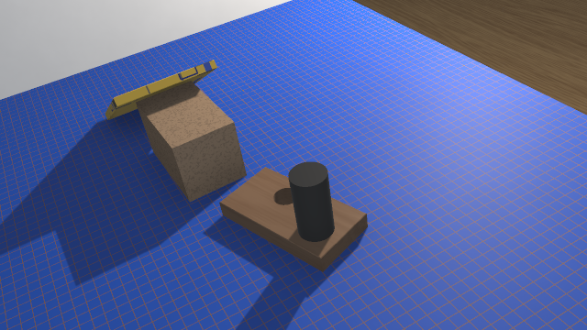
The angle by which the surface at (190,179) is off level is 90 degrees.
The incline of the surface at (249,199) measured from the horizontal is 0 degrees.
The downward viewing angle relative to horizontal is 37 degrees.
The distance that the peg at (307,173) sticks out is 0.054m.
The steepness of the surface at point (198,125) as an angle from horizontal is 0 degrees.
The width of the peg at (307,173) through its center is 0.028m.
